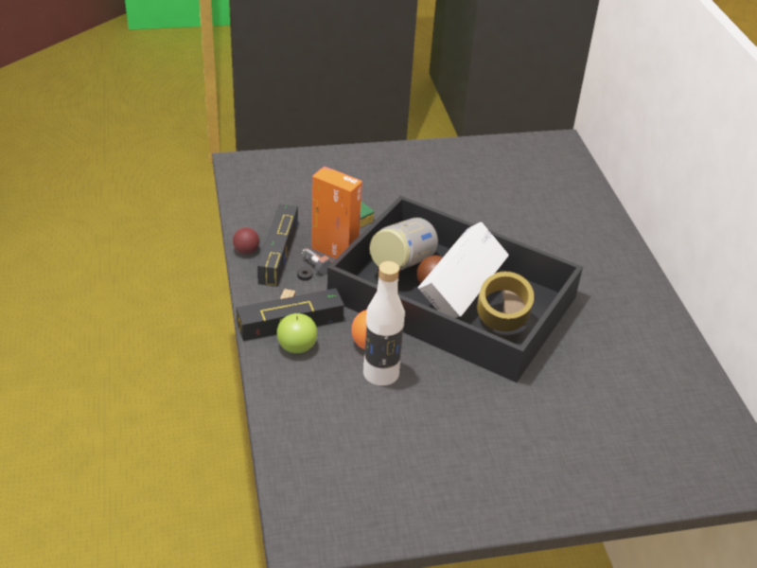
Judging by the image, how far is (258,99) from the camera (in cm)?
327.0

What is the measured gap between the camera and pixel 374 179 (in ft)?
7.114

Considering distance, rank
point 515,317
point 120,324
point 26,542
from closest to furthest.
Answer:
point 515,317 → point 26,542 → point 120,324

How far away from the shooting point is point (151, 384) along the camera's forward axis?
8.943ft

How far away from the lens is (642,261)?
6.582ft

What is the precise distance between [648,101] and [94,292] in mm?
1713

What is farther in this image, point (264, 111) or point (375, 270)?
point (264, 111)

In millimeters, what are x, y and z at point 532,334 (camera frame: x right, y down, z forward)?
(256, 84, 1725)

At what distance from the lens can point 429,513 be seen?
60.31 inches

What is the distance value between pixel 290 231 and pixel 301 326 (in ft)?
0.953

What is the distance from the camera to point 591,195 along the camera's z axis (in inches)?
85.21

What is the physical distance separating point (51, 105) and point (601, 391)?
104.34 inches

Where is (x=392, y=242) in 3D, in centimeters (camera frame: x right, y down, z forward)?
(2.5, -7.4, 185.1)

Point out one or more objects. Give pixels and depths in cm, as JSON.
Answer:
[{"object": "box", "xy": [277, 245], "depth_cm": 191.4}, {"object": "bottle", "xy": [384, 329], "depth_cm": 164.0}]

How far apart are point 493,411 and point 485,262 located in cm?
30.1

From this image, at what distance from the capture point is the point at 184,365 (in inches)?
109.60

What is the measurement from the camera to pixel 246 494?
2.474 m

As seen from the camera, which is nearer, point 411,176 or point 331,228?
point 331,228
